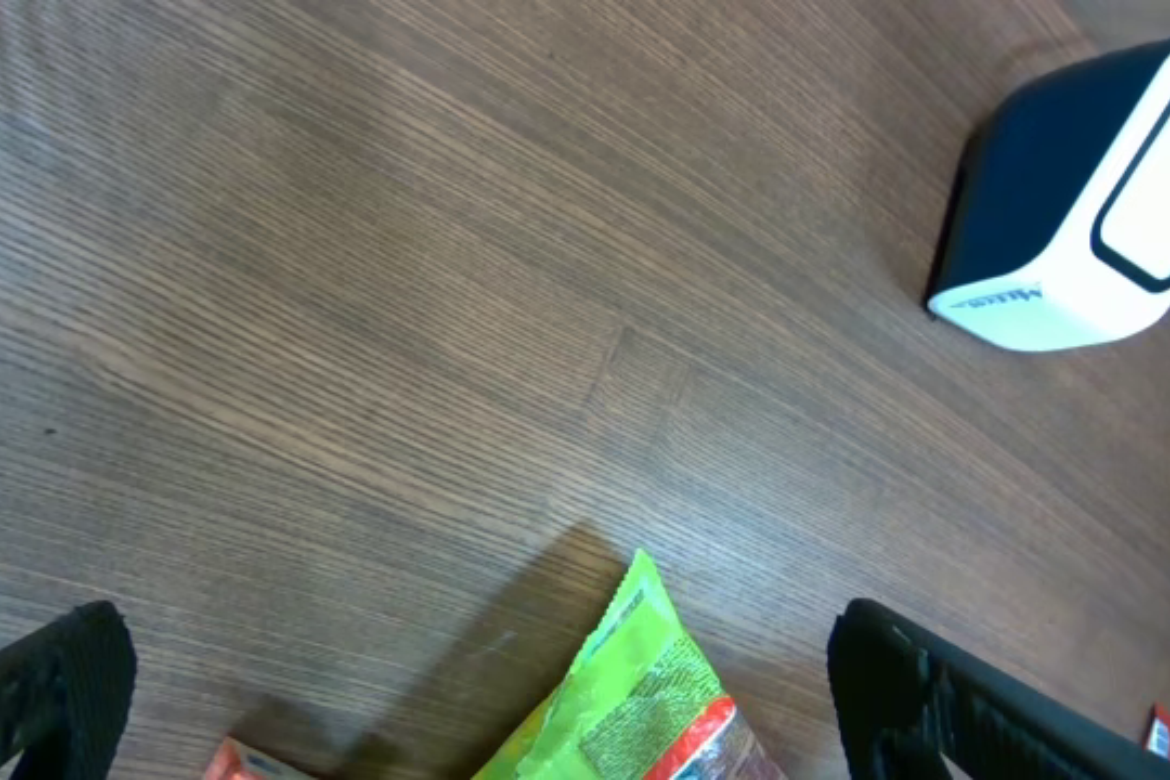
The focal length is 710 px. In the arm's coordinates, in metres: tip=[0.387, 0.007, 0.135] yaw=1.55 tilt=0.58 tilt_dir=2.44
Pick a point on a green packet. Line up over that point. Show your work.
Green packet: pixel (640, 718)
Going straight down, the gripper lands at: (308, 483)
Offset right in the picture ≈ 0.115 m
Offset up in the picture ≈ -0.087 m
Picture right, in the arm's axes = (cos(yaw), sin(yaw)) = (cos(1.55), sin(1.55)) = (0.021, 1.000)
Picture up, in the arm's axes = (-sin(yaw), cos(yaw)) = (-1.000, 0.021)
Move = offset right * picture right + offset up * picture up = 0.115 * (0.021, 1.000) + (-0.087) * (-1.000, 0.021) = (0.089, 0.113) m
Target = tip + move = (0.387, 0.007) + (0.089, 0.113) = (0.476, 0.120) m
Distance to move = sqrt(0.089^2 + 0.113^2) = 0.144 m
Already lined up (within 0.02 m)? 0.144 >= 0.02, so no
